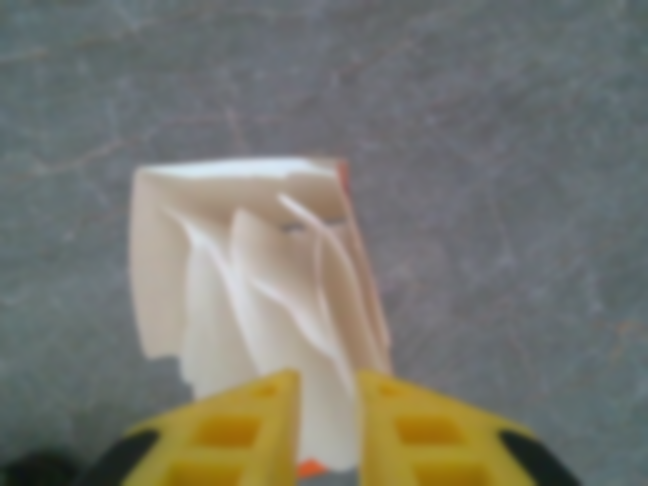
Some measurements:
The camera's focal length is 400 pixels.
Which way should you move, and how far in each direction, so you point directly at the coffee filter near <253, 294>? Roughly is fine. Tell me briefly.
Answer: Go 2 cm to the left and 1 cm up.
